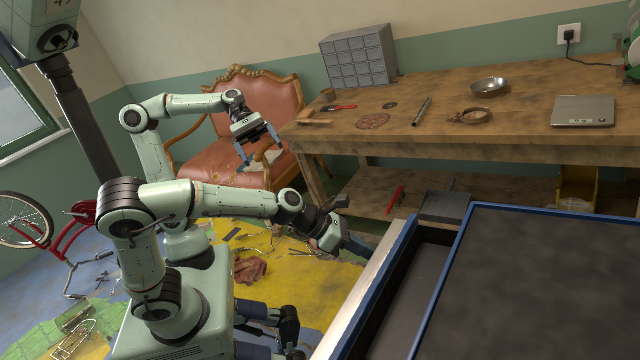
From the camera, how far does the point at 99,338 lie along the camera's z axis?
2.18m

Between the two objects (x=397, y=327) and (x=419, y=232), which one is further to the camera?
(x=419, y=232)

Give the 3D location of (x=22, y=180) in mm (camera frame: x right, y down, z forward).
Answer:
(-2731, 5, 3263)

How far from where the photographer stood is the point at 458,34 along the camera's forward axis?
1.82 meters

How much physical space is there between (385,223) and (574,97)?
1252mm

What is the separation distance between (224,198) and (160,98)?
0.57 meters

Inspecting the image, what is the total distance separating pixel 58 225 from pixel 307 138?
10.224ft

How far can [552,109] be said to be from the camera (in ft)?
4.26

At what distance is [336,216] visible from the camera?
0.82 meters

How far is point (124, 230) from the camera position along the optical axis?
0.59 metres

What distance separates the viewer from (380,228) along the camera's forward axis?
2253 millimetres

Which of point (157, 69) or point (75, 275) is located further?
point (157, 69)

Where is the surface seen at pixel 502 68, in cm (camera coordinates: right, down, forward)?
(89.0, -54.4, 173.4)

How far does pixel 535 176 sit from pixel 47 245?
3.31 metres

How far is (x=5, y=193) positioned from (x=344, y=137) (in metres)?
2.31

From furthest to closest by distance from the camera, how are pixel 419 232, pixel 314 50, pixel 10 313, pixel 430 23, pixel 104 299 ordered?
pixel 10 313 > pixel 104 299 > pixel 314 50 > pixel 430 23 > pixel 419 232

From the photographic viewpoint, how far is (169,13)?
287.7 centimetres

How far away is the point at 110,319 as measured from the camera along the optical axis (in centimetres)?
231.3

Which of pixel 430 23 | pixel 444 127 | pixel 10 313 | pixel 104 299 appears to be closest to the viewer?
pixel 444 127

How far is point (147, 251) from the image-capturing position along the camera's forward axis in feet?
2.25

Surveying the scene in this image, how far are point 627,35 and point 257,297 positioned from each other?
2.18 meters

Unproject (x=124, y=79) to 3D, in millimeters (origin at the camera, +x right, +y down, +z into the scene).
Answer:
(-2129, -1095, 3871)

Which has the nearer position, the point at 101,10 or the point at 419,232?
the point at 419,232
